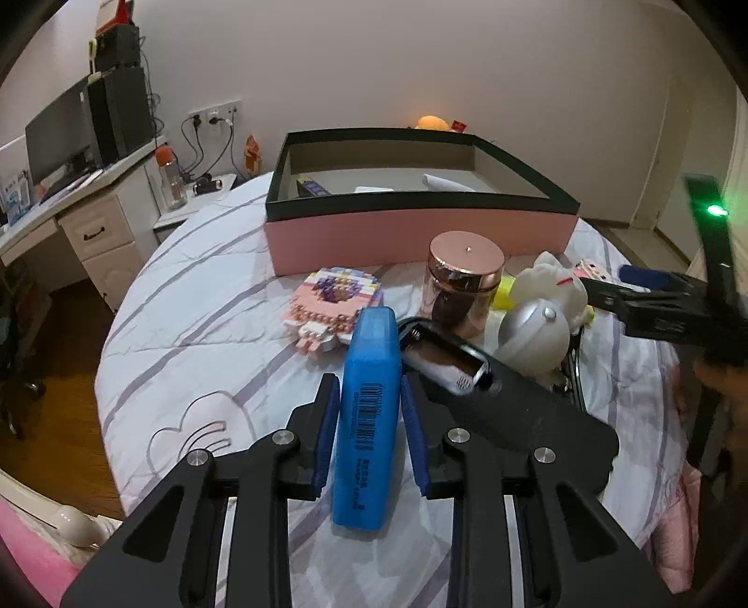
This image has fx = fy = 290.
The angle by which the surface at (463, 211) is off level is 85°.
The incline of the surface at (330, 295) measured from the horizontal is 5°.
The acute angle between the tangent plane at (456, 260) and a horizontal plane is 5°.
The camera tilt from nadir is 45°.
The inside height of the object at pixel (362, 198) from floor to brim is 0.053 m.
